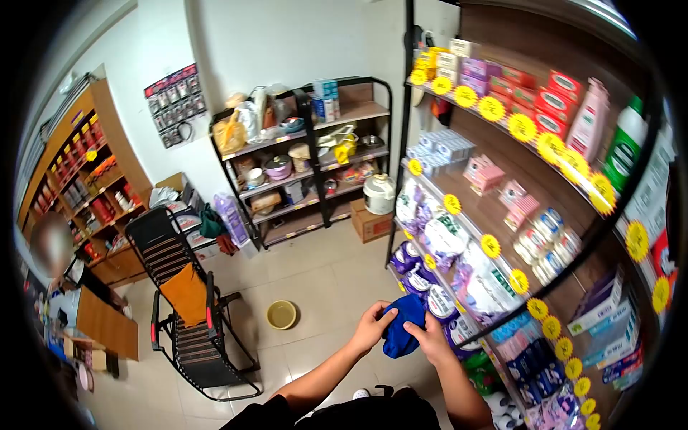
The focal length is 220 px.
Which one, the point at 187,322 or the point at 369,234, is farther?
the point at 369,234

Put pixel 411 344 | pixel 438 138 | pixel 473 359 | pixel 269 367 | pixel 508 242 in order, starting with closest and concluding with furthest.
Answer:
pixel 411 344 < pixel 508 242 < pixel 438 138 < pixel 473 359 < pixel 269 367

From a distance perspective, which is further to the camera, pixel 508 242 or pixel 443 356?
pixel 508 242

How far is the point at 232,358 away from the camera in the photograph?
1.04 meters

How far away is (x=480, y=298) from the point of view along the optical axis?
79.9 centimetres

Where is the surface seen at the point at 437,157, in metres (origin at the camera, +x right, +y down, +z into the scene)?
(0.412, -0.249, 0.942)

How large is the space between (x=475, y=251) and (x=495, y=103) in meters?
0.66

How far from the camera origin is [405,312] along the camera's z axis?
444 millimetres

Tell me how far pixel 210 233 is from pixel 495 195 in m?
2.09

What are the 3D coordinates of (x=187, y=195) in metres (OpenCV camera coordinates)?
(-1.462, -0.142, 1.584)

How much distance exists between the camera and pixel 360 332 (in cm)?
41.5

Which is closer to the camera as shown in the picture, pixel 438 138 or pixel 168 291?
pixel 438 138

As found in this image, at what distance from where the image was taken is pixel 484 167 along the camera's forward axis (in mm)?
857

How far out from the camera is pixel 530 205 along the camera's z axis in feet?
2.15

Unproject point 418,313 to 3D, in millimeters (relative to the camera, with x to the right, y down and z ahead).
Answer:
(156, 229, 437)

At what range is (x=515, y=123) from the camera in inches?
16.68

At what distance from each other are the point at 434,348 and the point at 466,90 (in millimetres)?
722

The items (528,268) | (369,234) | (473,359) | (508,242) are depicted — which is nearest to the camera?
(528,268)

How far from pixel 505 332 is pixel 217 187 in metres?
2.15

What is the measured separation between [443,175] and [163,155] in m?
2.84

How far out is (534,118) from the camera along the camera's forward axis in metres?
0.39

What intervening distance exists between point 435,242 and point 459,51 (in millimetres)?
902

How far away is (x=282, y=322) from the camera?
1538 millimetres
